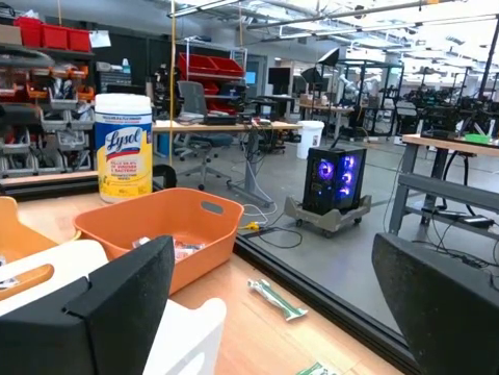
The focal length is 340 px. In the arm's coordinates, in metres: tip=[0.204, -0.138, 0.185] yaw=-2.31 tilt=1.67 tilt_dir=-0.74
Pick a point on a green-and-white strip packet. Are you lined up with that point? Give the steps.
Green-and-white strip packet: pixel (260, 285)
Spot straight below the gripper: below the image
Offset right in the image ≈ 0.029 m
Offset up in the image ≈ 0.285 m
Image right, in the arm's axes = (cos(yaw), sin(yaw)) = (cos(-2.31), sin(-2.31)) = (-0.674, -0.739)
Image up, in the arm's axes = (-sin(yaw), cos(yaw)) = (0.739, -0.674)
Move = offset right × image right + offset up × image up = 0.029 × (-0.674, -0.739) + 0.285 × (0.739, -0.674) = (0.191, -0.214) m
Goal = tip + move = (0.204, -0.138) + (0.191, -0.214) = (0.395, -0.352) m
Distance to move = √(0.191² + (-0.214)²) = 0.287 m
Lined up (within 0.02 m)? 0.287 ≥ 0.02, so no
